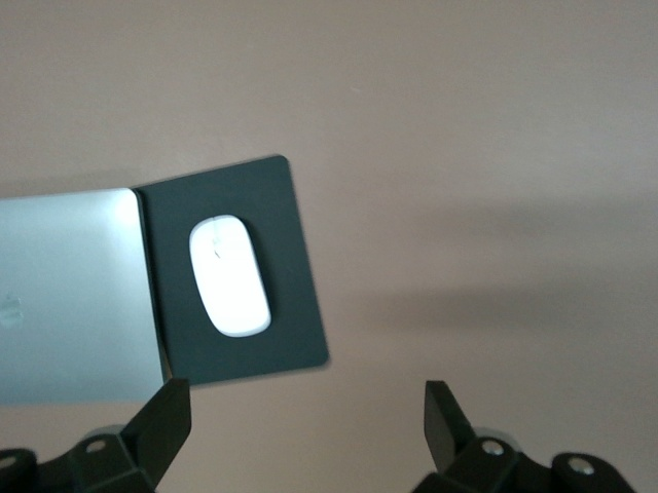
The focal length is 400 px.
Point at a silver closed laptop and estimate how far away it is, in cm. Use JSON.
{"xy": [62, 298], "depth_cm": 38.7}
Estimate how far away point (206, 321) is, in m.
0.391
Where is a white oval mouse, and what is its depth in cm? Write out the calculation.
Position in the image: (229, 276)
Edges: (211, 218), (245, 336)
Apparent span = sqrt((245 - 211)^2 + (336 - 218)^2) = 123 px
True span: about 11.6 cm
Distance from the camera = focal length * true span / apparent span = 400 * 11.6 / 123 = 37.7 cm
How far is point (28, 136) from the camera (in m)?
0.381
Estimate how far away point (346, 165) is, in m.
0.362
